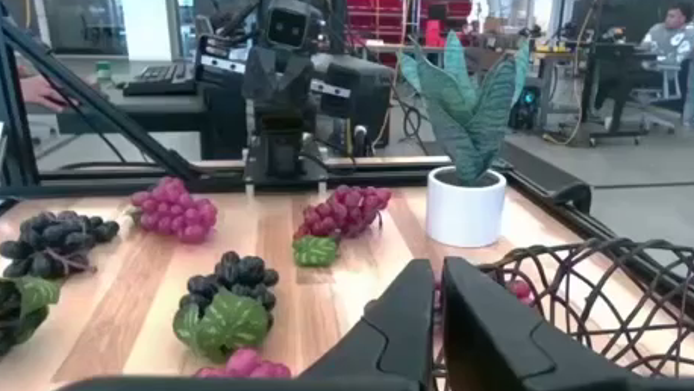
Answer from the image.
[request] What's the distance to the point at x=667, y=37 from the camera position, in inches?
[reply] 168.2
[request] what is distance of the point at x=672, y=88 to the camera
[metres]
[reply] 4.402
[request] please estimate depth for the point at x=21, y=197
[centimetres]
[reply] 62.8
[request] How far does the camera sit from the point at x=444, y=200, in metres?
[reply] 0.555
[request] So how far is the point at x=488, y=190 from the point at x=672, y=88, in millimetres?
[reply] 4962
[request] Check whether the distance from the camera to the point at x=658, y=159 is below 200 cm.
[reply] No.
